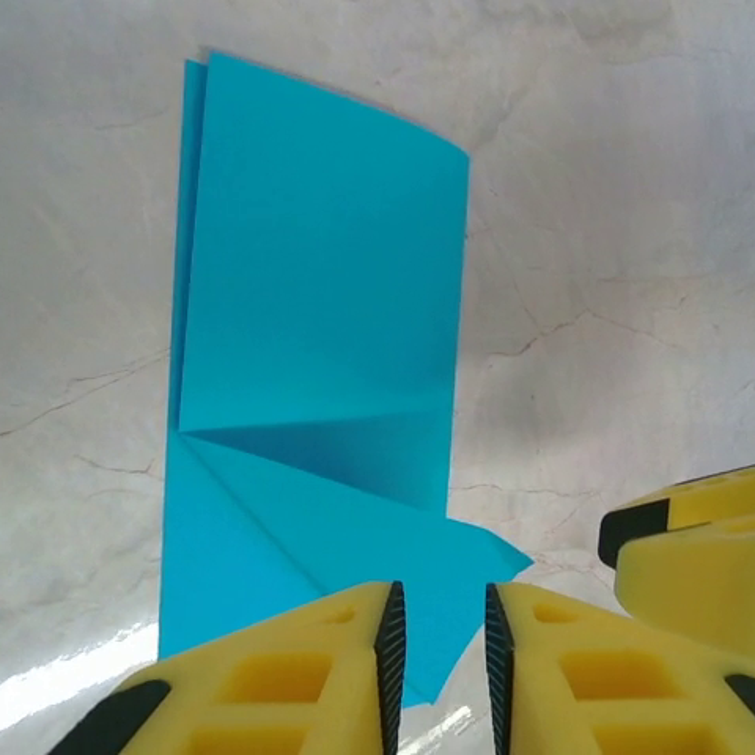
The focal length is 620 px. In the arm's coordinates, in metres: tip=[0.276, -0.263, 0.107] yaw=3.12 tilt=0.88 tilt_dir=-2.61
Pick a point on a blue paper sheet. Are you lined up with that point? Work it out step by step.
Blue paper sheet: pixel (320, 235)
Going straight down, the gripper lands at: (186, 511)
Offset right in the image: about 0.039 m
Offset up in the image: about 0.074 m
Image right, in the arm's axes = (cos(yaw), sin(yaw)) = (cos(3.12), sin(3.12)) = (-1.000, 0.022)
Image up, in the arm's axes = (-sin(yaw), cos(yaw)) = (-0.022, -1.000)
Move = offset right * image right + offset up * image up = 0.039 * (-1.000, 0.022) + 0.074 * (-0.022, -1.000) = (-0.041, -0.073) m
New position = tip + move = (0.276, -0.263) + (-0.041, -0.073) = (0.235, -0.336) m
Distance to move = sqrt((-0.041)^2 + (-0.073)^2) = 0.084 m
Lined up (within 0.02 m)? 0.084 >= 0.02, so no
